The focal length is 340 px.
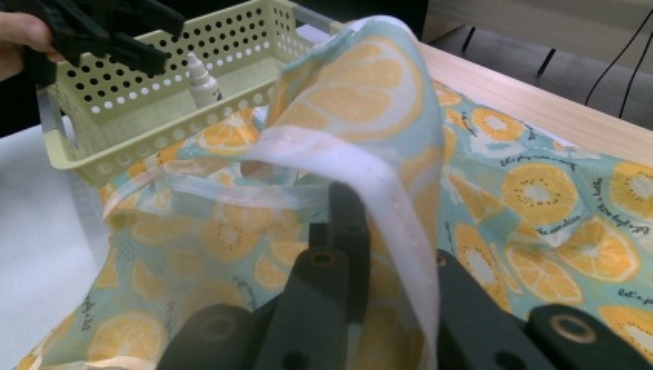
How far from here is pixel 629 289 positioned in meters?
0.22

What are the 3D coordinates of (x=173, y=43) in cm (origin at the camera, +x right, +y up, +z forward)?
(-19.0, 17.5, 41.4)

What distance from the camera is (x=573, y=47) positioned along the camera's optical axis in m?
1.18

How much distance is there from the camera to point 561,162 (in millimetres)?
249

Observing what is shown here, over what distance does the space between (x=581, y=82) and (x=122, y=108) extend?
1.78 m

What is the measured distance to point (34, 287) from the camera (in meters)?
0.27

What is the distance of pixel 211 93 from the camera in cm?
36.2

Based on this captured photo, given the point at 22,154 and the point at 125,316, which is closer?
the point at 125,316

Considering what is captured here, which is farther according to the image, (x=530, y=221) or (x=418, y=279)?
(x=530, y=221)

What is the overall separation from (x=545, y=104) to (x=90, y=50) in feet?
1.52

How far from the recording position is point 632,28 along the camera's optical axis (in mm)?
1044

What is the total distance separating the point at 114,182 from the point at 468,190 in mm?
279

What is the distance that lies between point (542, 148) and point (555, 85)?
1.54 metres

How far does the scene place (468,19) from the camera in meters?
1.41

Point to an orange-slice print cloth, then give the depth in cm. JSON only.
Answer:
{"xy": [524, 191], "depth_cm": 24.6}

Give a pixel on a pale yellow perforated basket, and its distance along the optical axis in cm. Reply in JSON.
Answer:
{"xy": [139, 104], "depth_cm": 42.6}

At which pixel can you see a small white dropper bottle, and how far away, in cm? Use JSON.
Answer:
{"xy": [202, 79], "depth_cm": 35.2}

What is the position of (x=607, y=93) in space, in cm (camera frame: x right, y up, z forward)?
(112.8, 36.5, 133.0)

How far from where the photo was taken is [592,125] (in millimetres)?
360

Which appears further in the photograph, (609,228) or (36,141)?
(36,141)
